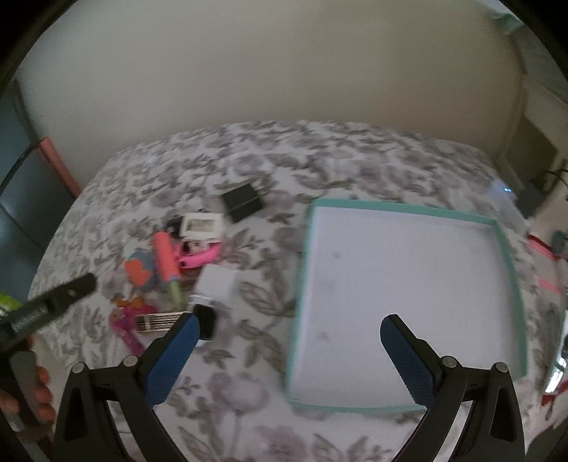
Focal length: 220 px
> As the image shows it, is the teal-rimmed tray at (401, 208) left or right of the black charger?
right
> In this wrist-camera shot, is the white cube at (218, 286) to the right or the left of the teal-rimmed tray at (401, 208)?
left
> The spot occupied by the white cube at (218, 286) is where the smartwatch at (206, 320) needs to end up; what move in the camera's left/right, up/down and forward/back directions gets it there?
right by 0.8 cm, up by 3.2 cm, forward by 2.2 cm
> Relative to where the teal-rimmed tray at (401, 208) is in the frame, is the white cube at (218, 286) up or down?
down
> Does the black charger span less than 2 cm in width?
no
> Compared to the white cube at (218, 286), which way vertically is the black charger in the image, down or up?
up
